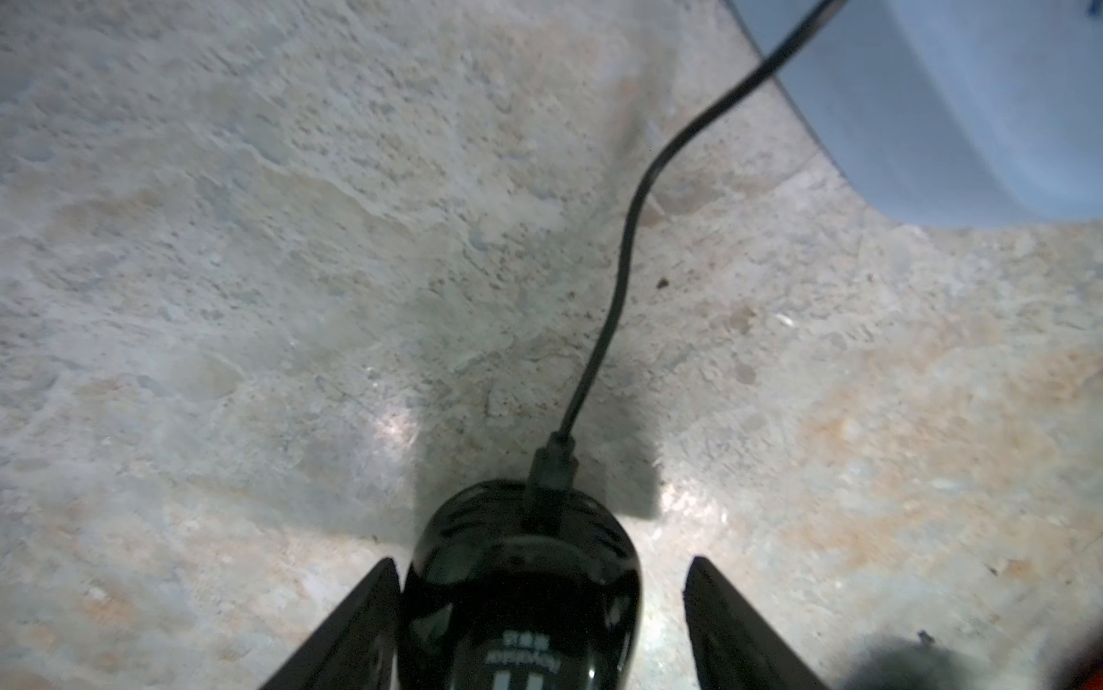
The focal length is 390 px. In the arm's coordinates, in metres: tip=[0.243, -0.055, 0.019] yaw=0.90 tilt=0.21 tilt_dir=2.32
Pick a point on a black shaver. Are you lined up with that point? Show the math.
Black shaver: at (518, 596)
Spot straight below the gripper: (544, 571)
Error right in the picture ≈ -0.006 m
Error up in the picture ≈ 0.013 m, after correcting for the viewing angle (in raw pixels, the point is below the landing spot)
Picture right, in the arm's axes = (cos(yaw), sin(yaw)) = (cos(0.90), sin(0.90)) = (0.622, 0.783)
Picture up, in the arm's axes = (-sin(yaw), cos(yaw)) = (-0.783, 0.622)
Move = error right × picture right + error up × picture up = -0.006 × (0.622, 0.783) + 0.013 × (-0.783, 0.622) = (-0.014, 0.003) m
Target = tip + move = (0.243, -0.055) + (-0.014, 0.003) = (0.229, -0.052) m
Length of the move = √((-0.014)² + 0.003²) = 0.014 m
Lined up (within 0.02 m)? 0.014 < 0.02, so yes
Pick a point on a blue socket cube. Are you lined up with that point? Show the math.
Blue socket cube: at (955, 102)
Spot straight below the gripper: (544, 571)
Error right in the picture ≈ 0.061 m
Error up in the picture ≈ 0.092 m
Picture right, in the arm's axes = (cos(yaw), sin(yaw)) = (cos(0.90), sin(0.90)) = (0.622, 0.783)
Picture up, in the arm's axes = (-sin(yaw), cos(yaw)) = (-0.783, 0.622)
Move = error right × picture right + error up × picture up = 0.061 × (0.622, 0.783) + 0.092 × (-0.783, 0.622) = (-0.034, 0.105) m
Target = tip + move = (0.243, -0.055) + (-0.034, 0.105) = (0.209, 0.050) m
Length of the move = √((-0.034)² + 0.105²) = 0.110 m
Lined up (within 0.02 m)? 0.110 ≥ 0.02, so no
